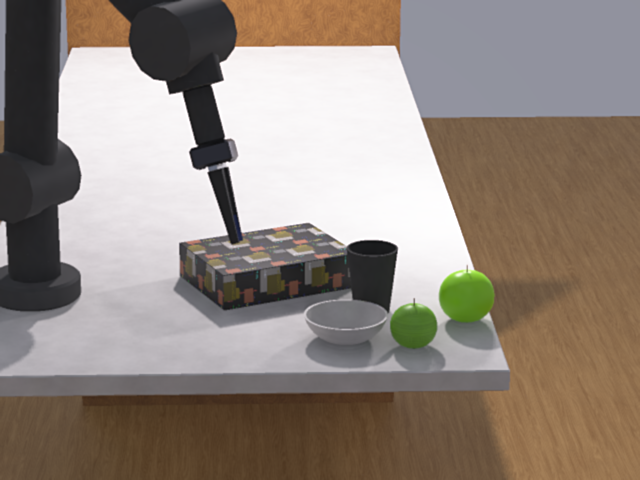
Measured from the camera, the point at (353, 332) is 2.45 metres away.
From the lens, the cup @ (372, 271) is about 2.56 metres away.
From the camera's viewpoint, the farther of the bowl @ (345, 321) and the point at (393, 407) is the point at (393, 407).
